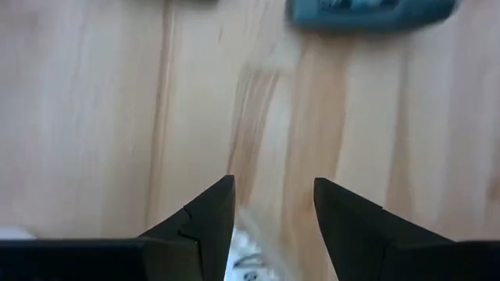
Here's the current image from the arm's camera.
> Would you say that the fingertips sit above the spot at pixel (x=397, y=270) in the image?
Yes.
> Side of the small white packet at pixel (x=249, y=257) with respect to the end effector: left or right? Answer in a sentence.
The side of the gripper that the small white packet at pixel (x=249, y=257) is on is the left.
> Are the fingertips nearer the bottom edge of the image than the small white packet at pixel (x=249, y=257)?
No.
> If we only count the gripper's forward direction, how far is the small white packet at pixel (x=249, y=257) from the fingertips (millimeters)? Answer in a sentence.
Ignoring sideways offset, the small white packet at pixel (x=249, y=257) is ahead of the fingertips along the approach axis by 42 millimeters.
